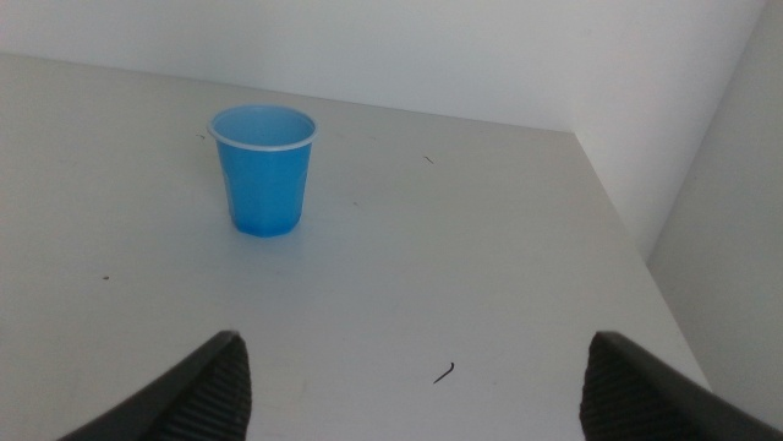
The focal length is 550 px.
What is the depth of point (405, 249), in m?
0.41
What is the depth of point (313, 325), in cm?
33.4
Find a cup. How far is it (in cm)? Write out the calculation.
Position in the image: (264, 134)
Endpoints: (243, 230), (266, 105)
Apparent size = sqrt((266 - 243)**2 + (230 - 105)**2) = 127 px
Physical size ~ 9.2 cm
Depth = focal length * physical size / apparent size = 550 * 9.2 / 127 = 39.8 cm
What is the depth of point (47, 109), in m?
0.52
